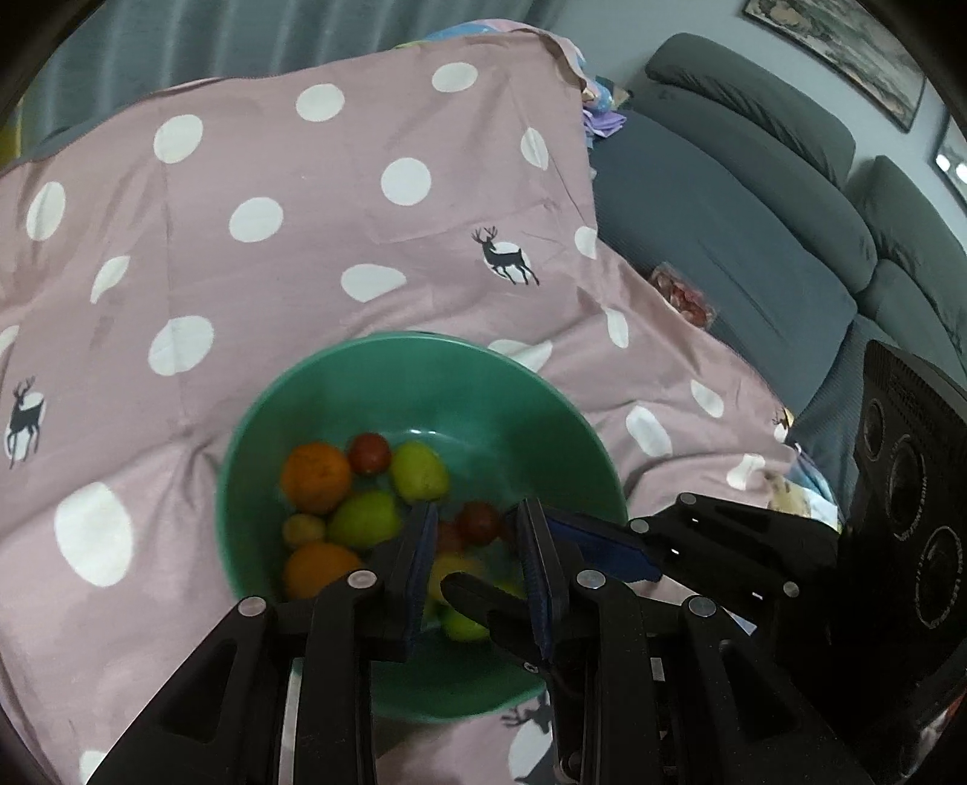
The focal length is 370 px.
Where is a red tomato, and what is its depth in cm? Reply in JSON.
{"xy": [370, 453], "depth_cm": 22.5}
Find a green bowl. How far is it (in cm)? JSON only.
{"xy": [508, 437], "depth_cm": 25.7}
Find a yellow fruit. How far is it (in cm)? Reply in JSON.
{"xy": [300, 529], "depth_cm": 18.2}
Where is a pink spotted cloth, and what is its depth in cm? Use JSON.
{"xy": [236, 227], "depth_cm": 32.6}
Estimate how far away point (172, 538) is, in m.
0.15
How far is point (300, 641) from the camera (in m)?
0.06
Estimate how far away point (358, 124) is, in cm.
36.7
